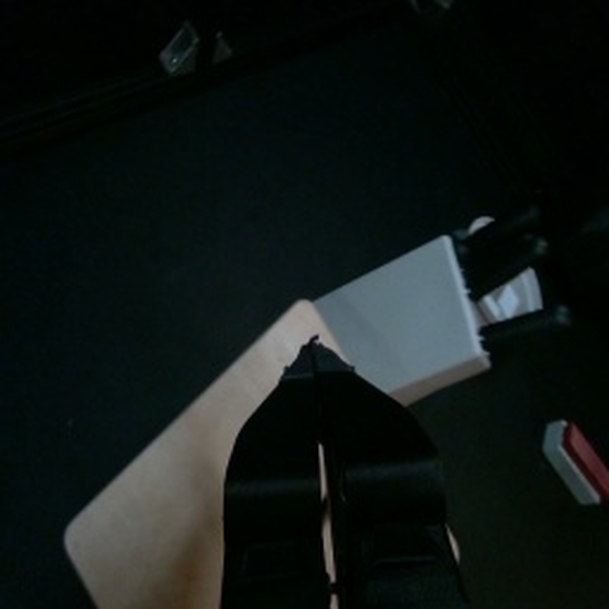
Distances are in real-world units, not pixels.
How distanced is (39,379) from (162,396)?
0.277 feet

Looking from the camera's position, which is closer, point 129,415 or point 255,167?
point 129,415

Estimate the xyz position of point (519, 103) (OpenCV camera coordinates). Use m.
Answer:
(0.396, -0.283, 0.683)

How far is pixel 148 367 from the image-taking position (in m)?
0.297

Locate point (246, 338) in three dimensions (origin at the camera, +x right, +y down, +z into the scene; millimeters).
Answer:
(-54, 21, 338)

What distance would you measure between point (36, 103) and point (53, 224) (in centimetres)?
9.2

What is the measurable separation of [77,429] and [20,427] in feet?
0.111

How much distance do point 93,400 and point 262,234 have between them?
0.190 metres

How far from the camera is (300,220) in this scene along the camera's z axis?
1.343 feet

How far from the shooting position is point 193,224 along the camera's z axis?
353 mm

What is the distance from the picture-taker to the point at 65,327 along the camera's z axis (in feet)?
0.922

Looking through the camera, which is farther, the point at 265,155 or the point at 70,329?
the point at 265,155

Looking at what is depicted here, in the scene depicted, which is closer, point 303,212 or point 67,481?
point 67,481

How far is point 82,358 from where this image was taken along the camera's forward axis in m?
0.279

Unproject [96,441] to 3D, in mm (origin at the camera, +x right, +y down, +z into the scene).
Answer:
(-151, 72, 266)

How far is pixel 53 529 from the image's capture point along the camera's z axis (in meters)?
0.241

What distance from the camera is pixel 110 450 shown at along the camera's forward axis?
0.268 metres

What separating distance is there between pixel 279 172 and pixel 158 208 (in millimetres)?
138

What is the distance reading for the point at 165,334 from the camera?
1.018ft

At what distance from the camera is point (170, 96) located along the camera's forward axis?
15.23 inches

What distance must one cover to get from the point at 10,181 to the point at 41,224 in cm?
3.6
